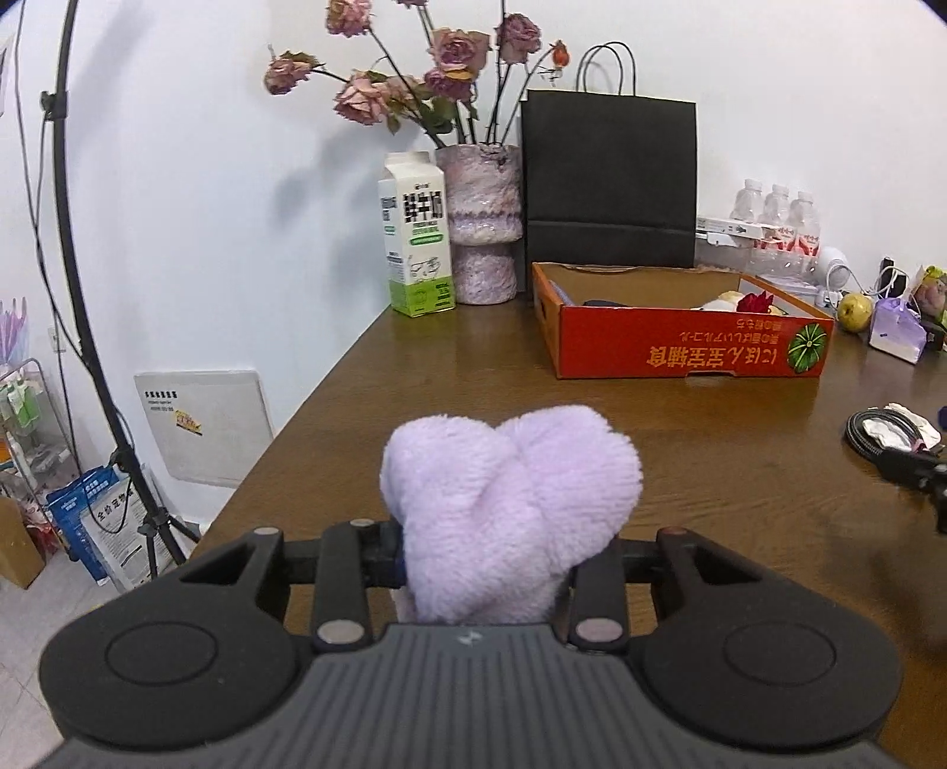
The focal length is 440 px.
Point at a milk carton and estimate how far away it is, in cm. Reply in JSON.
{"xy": [412, 193], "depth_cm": 53.8}
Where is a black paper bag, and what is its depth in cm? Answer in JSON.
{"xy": [609, 167], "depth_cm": 54.1}
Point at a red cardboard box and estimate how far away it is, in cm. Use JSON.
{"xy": [649, 338], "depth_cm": 38.1}
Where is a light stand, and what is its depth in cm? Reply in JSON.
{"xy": [159, 524], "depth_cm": 58.7}
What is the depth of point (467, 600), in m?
0.074
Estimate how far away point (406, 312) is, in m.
0.612
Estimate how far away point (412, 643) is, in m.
0.057
